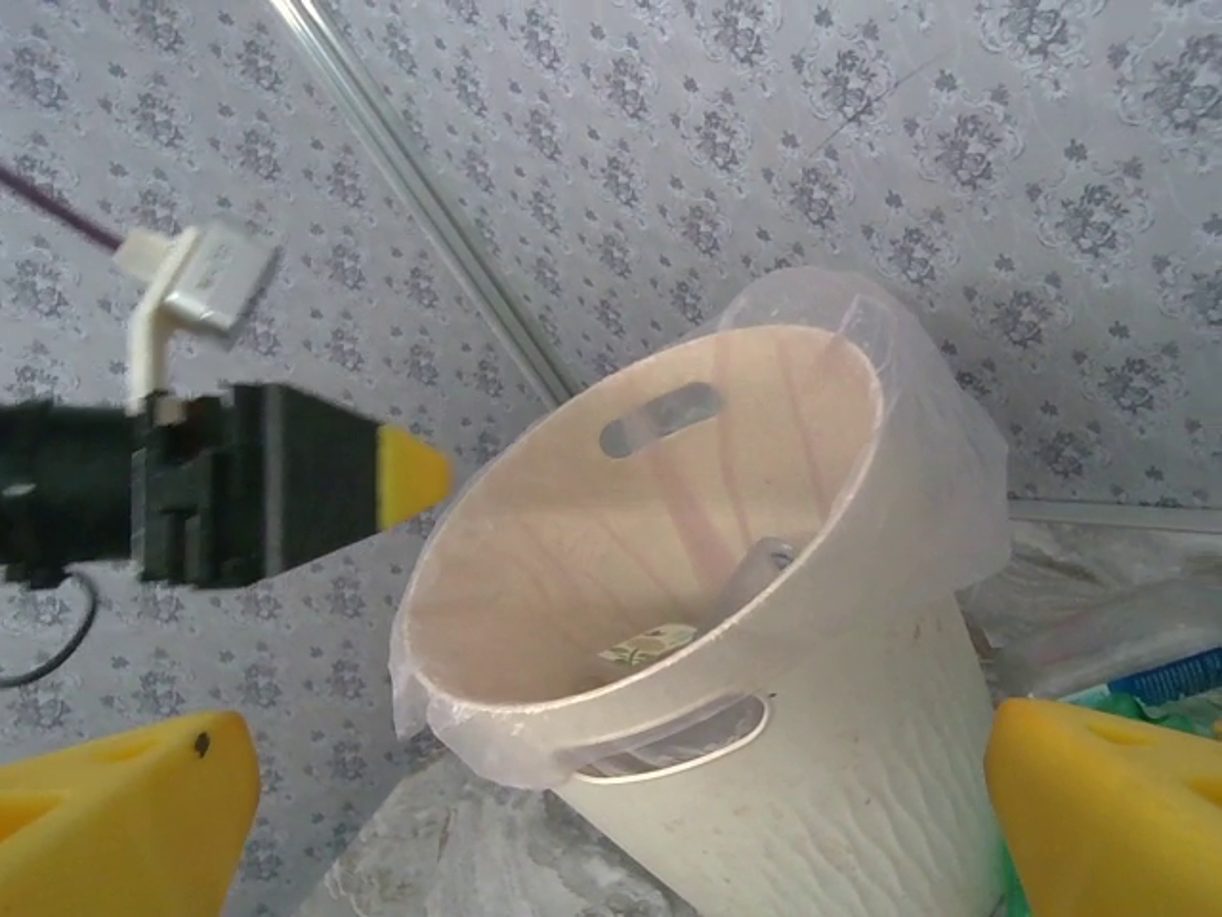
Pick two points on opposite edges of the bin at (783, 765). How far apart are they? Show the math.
True size ≈ 26.2 cm
Edges: (407, 593), (951, 593)
Apparent size = 951 − 407 = 544 px
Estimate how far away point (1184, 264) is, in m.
0.44
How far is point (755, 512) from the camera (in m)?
0.51
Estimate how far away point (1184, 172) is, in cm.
41.3
